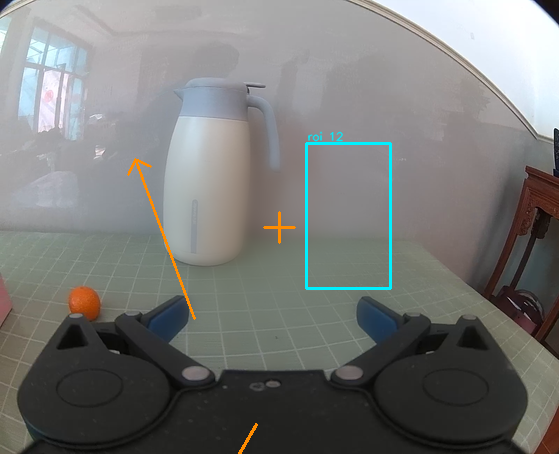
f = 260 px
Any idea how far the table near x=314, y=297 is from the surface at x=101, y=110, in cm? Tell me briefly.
Roughly 47.3 centimeters.
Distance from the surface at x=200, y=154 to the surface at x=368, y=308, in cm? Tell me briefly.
About 28.6 centimeters, straight-line.
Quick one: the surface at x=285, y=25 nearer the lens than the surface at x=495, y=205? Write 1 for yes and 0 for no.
1
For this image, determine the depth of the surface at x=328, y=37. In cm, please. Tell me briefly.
Around 38.6 centimeters.
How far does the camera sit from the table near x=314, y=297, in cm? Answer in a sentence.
It's about 34.4 centimeters away.
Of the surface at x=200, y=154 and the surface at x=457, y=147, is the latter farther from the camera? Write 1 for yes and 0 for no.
1
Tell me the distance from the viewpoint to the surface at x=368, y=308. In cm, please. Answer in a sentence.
The depth is 11.3 centimeters.
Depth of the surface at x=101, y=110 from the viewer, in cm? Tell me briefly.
Approximately 34.7 centimeters.
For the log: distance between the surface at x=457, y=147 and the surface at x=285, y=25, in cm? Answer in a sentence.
They're about 54.2 centimeters apart.
